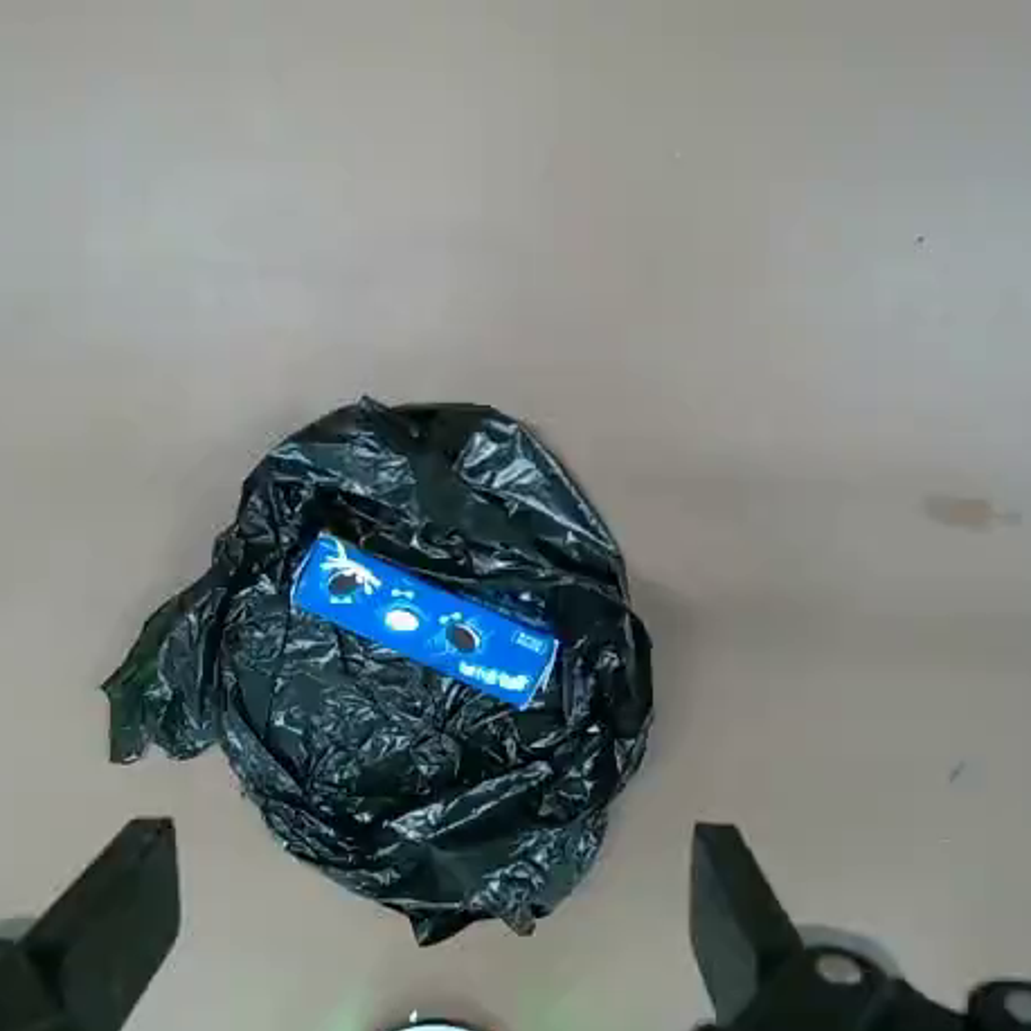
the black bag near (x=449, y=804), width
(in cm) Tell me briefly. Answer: Roughly 33.4 cm.
